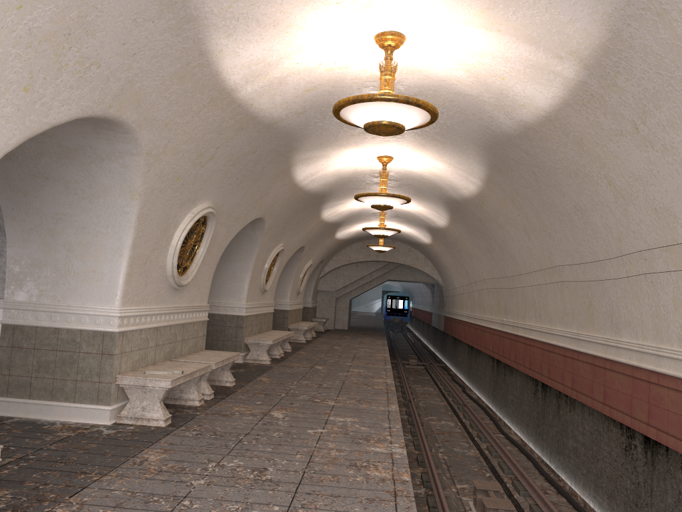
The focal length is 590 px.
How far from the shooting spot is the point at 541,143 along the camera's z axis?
6.79 meters

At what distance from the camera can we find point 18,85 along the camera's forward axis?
372cm

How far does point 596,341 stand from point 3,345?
22.9 feet

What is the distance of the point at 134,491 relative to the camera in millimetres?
4302

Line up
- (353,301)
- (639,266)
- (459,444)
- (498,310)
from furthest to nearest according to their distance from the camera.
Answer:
1. (353,301)
2. (498,310)
3. (459,444)
4. (639,266)

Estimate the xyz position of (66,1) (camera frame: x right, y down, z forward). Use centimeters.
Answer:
(-165, -153, 355)

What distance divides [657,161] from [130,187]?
4922 millimetres

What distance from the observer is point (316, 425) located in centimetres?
684

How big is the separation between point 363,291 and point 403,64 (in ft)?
69.5

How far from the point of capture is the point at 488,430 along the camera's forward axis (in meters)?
11.0

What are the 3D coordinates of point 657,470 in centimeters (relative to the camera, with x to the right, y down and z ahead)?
(321, 218, 601)

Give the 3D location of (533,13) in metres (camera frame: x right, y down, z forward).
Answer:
(1.50, -1.89, 4.61)

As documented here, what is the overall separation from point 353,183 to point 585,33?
820 cm

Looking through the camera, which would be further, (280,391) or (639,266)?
(280,391)

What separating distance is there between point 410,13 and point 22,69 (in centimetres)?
313

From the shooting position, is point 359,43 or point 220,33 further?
point 359,43

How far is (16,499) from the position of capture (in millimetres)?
3986

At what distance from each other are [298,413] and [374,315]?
46267 millimetres

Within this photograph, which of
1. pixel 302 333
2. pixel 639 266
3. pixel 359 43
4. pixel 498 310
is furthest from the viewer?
pixel 302 333

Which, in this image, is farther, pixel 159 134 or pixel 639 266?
pixel 639 266

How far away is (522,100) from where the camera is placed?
615cm

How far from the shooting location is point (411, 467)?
29.7 ft

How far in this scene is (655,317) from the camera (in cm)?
597
